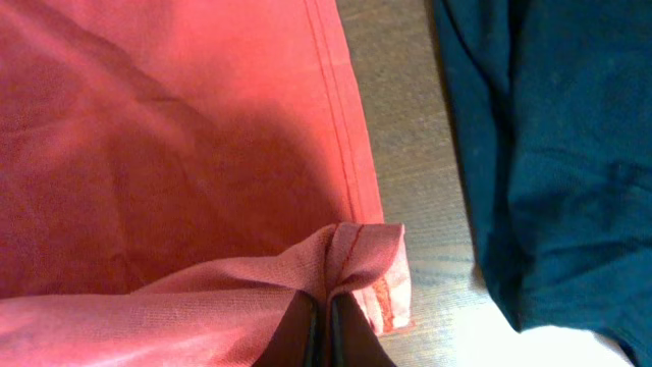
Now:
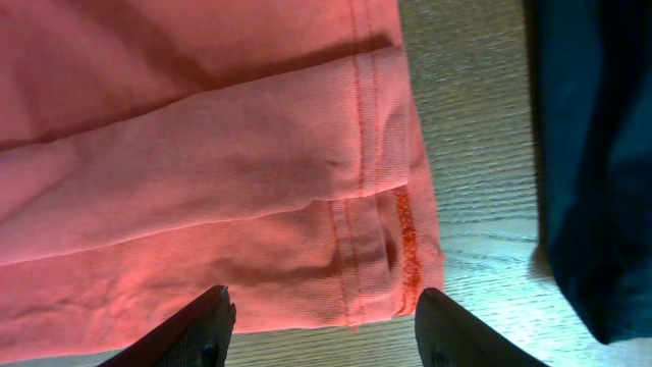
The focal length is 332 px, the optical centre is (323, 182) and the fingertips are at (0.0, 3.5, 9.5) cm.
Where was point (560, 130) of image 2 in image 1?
[476, 179]
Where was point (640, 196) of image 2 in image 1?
[529, 223]
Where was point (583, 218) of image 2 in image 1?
[499, 241]
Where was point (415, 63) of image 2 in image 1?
[375, 138]
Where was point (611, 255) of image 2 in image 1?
[517, 266]
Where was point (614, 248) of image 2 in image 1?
[518, 260]
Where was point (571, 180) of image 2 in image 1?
[489, 214]
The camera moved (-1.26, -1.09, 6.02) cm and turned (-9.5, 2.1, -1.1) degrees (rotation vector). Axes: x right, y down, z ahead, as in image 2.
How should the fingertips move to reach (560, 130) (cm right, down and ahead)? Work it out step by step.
In image 1: (476, 179)
Lens distortion: small
Corrected for the turn = (476, 179) rotated by (9.5, -2.1, 1.1) degrees = (464, 127)
Shift in x = 464 − 560 = -96 px
Pixels from centre = 464 − 323 = 141 px
Depth = (focal length × move right − pixels from centre × move ahead) ÷ shift = (332 × (-1.26) − 141 × 6.02) ÷ (-96) = (-418.32 − 848.82) ÷ (-96) = -1267.14 ÷ (-96) = 13.2 cm
Right of the camera ≈ 9.6 cm
Down from the camera ≈ -2.1 cm
Offset = (right, down, depth) − fingertips = (9.6, -2.1, 13.2) − (0.0, 3.5, 9.5) = (9.6, -5.6, 3.7) cm
Between the fingers? no
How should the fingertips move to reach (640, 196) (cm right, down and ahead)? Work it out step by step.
In image 1: (529, 223)
Lens distortion: small
Corrected for the turn = (529, 223) rotated by (9.5, -2.1, 1.1) degrees = (511, 171)
Shift in x = 511 − 640 = -129 px
Pixels from centre = 511 − 323 = 188 px
Depth = (focal length × move right − pixels from centre × move ahead) ÷ shift = (332 × (-1.26) − 188 × 6.02) ÷ (-129) = (-418.32 − 1131.76) ÷ (-129) = -1550.08 ÷ (-129) = 12.0 cm
Right of the camera = (x − centre x) × depth ÷ focal length = (640 − 323) × 12.0 ÷ 332 = 11.5 cm
Down from the camera = (y − centre y) × depth ÷ focal length = (196 − 182) × 12.0 ÷ 332 = 0.5 cm
Offset = (right, down, depth) − fingertips = (11.5, 0.5, 12.0) − (0.0, 3.5, 9.5) = (11.5, -3.0, 2.5) cm
Between the fingers? no
